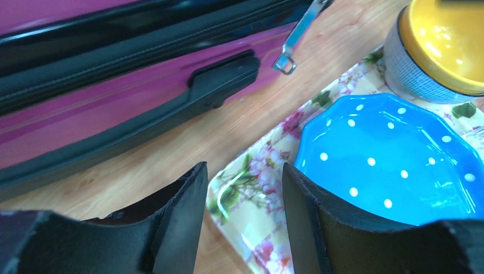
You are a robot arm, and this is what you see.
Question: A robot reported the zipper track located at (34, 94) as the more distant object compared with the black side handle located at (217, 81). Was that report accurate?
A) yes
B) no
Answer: B)

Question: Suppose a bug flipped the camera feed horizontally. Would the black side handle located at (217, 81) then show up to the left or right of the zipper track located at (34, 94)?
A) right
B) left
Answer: B)

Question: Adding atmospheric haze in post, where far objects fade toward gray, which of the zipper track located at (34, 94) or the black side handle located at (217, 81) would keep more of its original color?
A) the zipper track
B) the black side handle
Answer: A)

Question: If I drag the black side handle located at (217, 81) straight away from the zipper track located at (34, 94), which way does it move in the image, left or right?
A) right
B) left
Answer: A)

